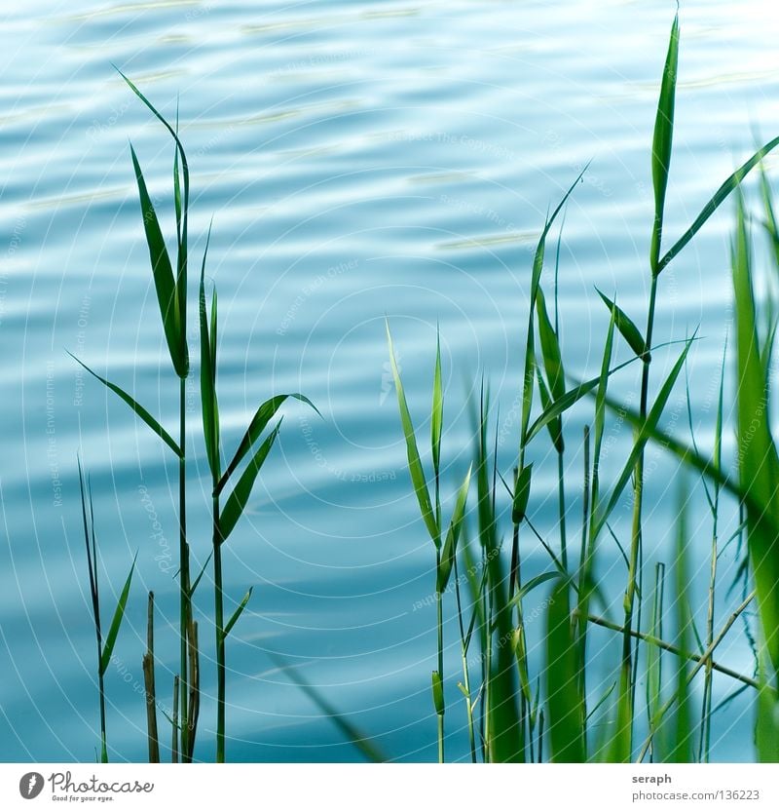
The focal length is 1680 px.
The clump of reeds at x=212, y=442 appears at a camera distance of 1.8 m.
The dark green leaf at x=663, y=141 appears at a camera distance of 1.8 m.
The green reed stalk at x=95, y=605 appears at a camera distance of 1.8 m.
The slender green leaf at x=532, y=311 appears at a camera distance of 1.8 m.
